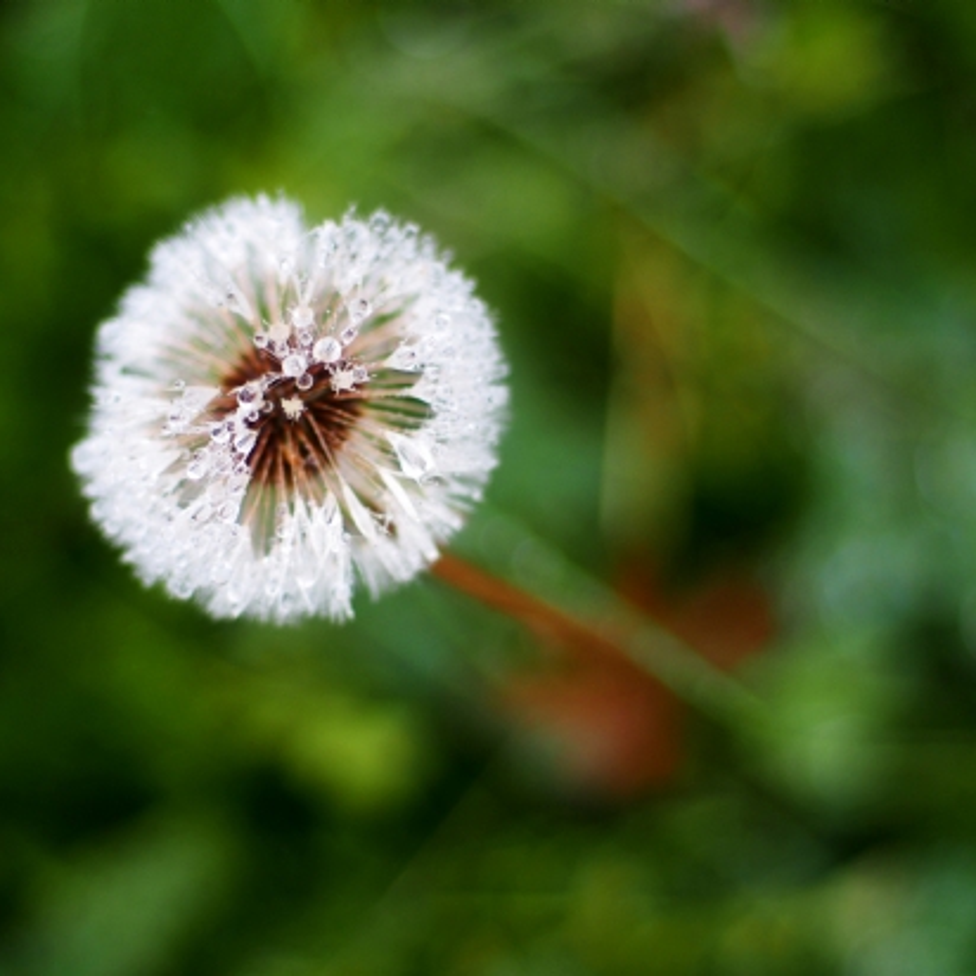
the white dandelion puff at (290, 411) aperture needed (cm): 4
